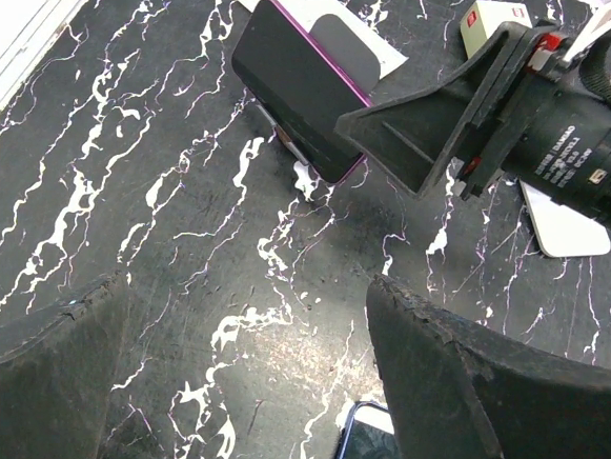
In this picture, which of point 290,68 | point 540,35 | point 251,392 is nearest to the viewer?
point 540,35

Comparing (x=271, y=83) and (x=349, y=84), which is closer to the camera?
(x=349, y=84)

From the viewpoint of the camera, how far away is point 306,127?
1.186 feet

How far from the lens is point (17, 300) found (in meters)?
0.309

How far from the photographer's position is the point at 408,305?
11.5 centimetres

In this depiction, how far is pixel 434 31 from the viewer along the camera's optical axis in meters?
0.485

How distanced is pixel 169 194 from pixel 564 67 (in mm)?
273

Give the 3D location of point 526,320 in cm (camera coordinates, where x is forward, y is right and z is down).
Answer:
(39.4, 18.0, 7.5)

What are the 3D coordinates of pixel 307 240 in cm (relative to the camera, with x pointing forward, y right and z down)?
(37.5, 0.1, 0.9)

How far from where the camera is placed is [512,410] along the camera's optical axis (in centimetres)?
7.0

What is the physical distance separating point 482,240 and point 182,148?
0.884 feet

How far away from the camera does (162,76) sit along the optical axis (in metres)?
0.397

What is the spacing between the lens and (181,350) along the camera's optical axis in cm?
32.5

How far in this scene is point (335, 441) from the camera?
328 mm

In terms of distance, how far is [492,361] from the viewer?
0.081 meters

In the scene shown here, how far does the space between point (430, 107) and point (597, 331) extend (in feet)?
0.885

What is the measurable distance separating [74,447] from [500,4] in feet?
1.689

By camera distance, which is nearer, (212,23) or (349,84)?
(349,84)

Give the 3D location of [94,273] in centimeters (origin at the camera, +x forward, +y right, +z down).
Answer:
(32.8, -16.0, 3.3)

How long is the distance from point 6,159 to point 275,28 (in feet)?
0.781

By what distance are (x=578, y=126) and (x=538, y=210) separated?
20.0 cm

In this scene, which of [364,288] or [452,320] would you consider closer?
[452,320]

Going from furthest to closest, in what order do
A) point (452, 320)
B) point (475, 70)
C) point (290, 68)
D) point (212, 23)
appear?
1. point (212, 23)
2. point (290, 68)
3. point (475, 70)
4. point (452, 320)
